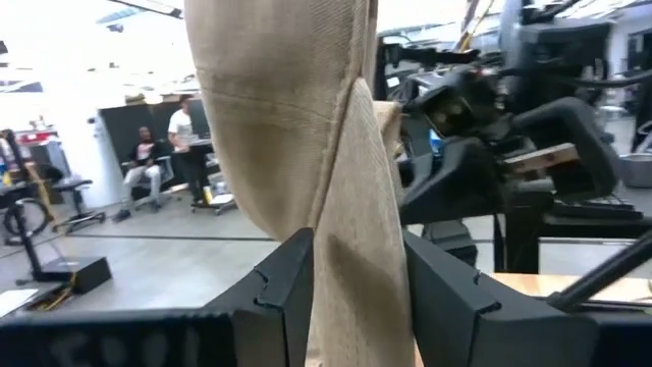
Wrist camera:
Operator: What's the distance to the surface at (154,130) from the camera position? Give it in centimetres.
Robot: 480.4
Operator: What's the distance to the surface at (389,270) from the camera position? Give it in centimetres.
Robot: 9.4
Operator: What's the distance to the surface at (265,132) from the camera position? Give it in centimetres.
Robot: 13.2
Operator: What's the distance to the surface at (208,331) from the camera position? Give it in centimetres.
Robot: 3.6
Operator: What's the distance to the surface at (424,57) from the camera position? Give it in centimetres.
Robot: 88.8
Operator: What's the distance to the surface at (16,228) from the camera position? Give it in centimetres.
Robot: 262.7
